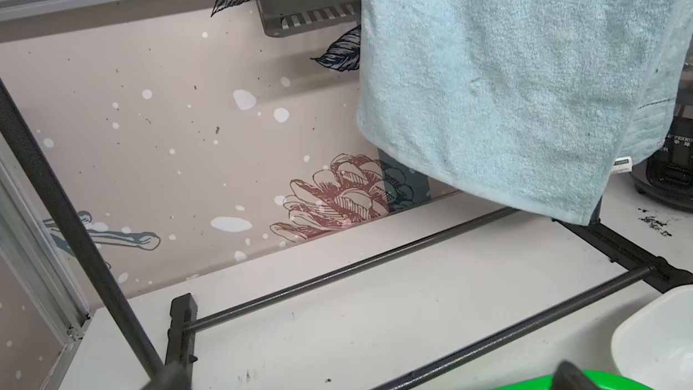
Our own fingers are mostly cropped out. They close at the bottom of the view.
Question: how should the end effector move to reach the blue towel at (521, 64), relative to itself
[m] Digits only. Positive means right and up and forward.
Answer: [+0.16, +0.00, +0.33]

